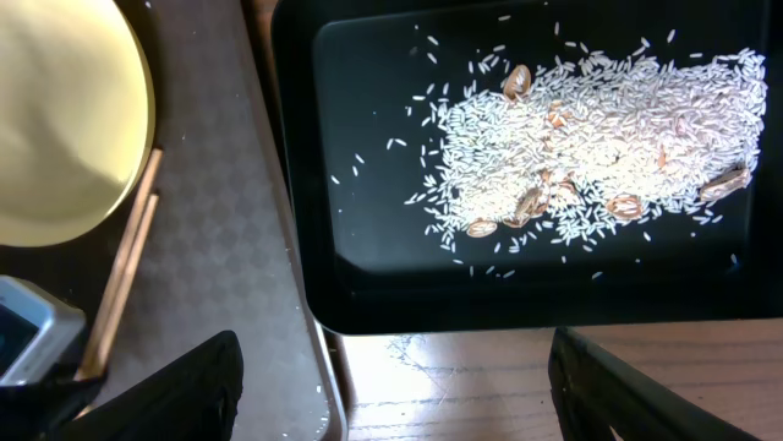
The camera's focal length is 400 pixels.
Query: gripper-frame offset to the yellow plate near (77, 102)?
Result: Move the gripper 19.8 cm to the left, 3.5 cm up and 18.4 cm forward.
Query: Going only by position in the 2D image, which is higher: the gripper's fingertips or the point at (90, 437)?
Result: In the 2D image, the gripper's fingertips appear higher than the point at (90, 437).
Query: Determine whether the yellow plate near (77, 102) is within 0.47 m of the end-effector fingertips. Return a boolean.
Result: true
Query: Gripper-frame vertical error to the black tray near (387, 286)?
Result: In the tool frame, the vertical correction needed to align with the black tray near (387, 286) is 7.5 cm down.
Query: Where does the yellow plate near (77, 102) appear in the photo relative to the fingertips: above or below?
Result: The yellow plate near (77, 102) appears above the fingertips in the photo.
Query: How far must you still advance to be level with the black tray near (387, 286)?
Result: Estimated 14.5 cm.
